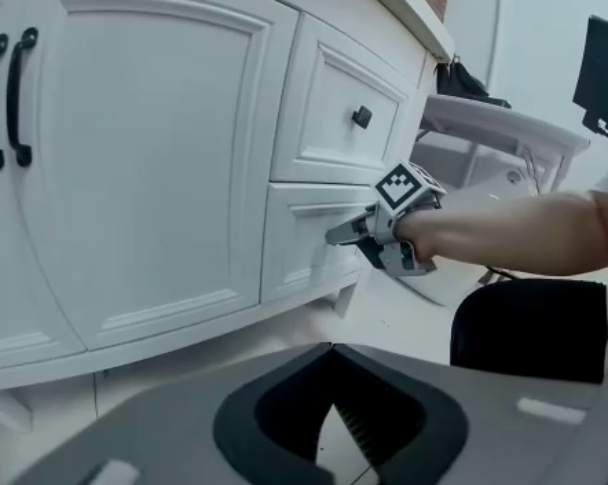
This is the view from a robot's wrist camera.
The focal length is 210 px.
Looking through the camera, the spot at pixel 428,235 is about 9.6 in away.
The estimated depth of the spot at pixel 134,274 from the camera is 9.0 in.
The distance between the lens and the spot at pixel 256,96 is 8.5 in.
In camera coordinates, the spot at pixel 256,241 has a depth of 12.5 in.
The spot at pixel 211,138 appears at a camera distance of 8.4 in.
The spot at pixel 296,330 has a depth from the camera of 21.7 in.
